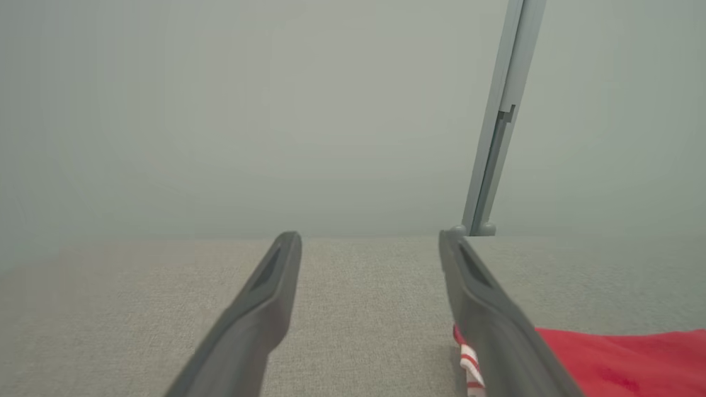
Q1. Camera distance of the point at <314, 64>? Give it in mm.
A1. 597mm

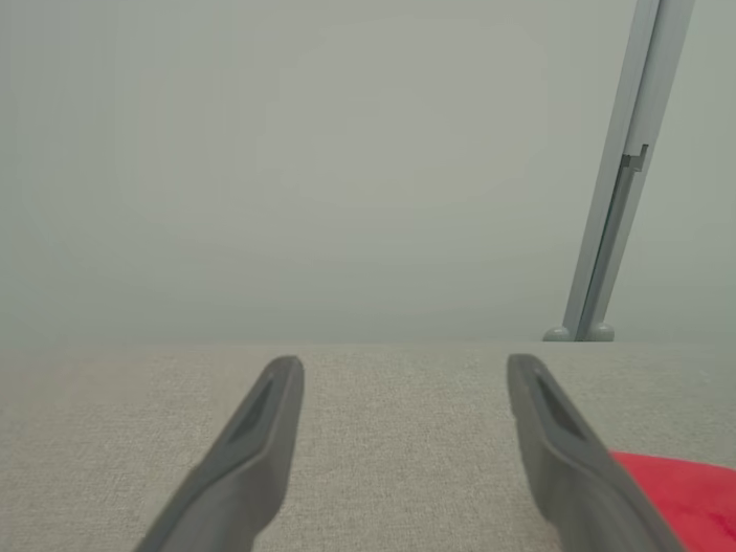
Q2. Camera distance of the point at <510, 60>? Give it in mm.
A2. 608mm

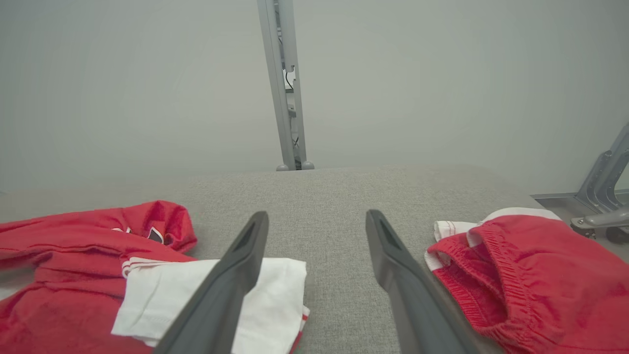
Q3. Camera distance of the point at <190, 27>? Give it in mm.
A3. 538mm

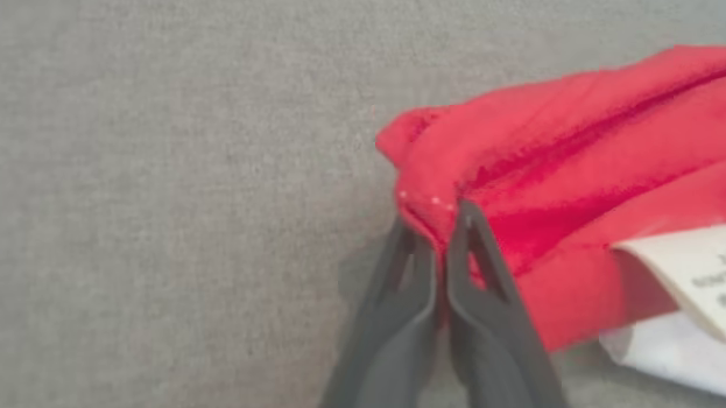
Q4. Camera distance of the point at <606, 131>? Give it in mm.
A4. 148mm

